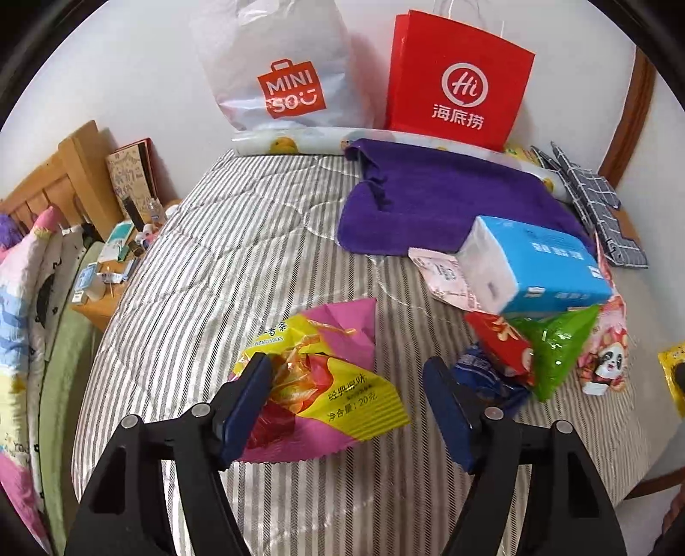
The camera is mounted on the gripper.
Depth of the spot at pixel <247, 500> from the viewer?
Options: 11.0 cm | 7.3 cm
11.0 cm
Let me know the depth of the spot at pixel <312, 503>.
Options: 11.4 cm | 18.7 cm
11.4 cm
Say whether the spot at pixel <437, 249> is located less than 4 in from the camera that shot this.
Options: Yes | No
No
